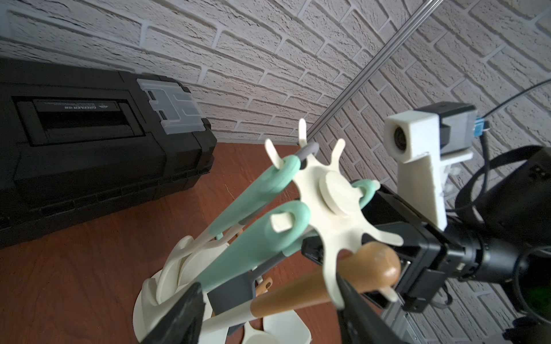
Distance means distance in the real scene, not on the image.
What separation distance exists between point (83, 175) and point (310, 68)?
0.62 metres

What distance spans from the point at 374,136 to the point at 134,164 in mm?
777

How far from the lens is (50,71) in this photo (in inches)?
11.34

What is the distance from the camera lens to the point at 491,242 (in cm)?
17.5

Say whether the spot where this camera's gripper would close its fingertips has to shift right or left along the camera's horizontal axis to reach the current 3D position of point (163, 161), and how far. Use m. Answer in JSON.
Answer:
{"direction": "left", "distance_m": 0.189}

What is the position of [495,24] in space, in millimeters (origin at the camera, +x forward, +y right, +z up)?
(520, 602, 386)

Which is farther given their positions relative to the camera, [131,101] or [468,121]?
[131,101]

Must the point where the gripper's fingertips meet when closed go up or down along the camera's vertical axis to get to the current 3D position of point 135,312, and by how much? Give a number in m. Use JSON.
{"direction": "down", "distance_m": 0.166}

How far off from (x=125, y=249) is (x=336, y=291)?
42.6 centimetres

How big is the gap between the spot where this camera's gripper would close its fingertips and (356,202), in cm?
6.7

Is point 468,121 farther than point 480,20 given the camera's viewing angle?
No

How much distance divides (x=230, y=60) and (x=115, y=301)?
0.52 metres

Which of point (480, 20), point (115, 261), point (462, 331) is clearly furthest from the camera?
point (462, 331)

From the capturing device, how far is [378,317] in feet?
0.22

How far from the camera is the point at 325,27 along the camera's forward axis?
1.715ft

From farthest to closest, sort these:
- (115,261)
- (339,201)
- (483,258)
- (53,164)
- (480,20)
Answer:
(480,20), (115,261), (53,164), (483,258), (339,201)

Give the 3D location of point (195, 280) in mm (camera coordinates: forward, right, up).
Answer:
(143, -56, -71)

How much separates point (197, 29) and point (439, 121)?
45.0cm

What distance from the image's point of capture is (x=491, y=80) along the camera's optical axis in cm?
53.1

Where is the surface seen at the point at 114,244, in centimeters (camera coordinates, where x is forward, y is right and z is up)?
(36.4, -29.6, -11.8)

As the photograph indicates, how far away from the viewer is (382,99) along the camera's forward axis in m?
0.72

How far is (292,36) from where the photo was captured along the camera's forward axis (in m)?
0.50

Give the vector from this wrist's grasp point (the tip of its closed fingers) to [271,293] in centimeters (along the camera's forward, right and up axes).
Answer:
(5.5, 0.0, -3.4)

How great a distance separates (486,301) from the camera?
57.0 cm

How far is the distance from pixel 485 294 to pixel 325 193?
82.9 centimetres

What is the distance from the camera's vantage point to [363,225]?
0.371 ft

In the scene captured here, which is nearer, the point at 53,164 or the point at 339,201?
the point at 339,201
